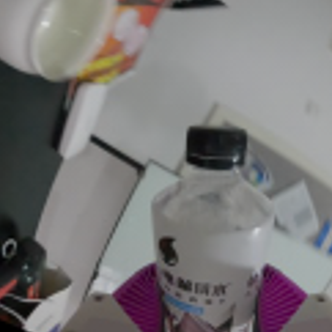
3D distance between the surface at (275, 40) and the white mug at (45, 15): 1338 millimetres
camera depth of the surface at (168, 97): 1138 millimetres
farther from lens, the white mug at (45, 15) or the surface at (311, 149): the surface at (311, 149)
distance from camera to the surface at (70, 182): 1165 millimetres
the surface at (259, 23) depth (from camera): 1102 millimetres
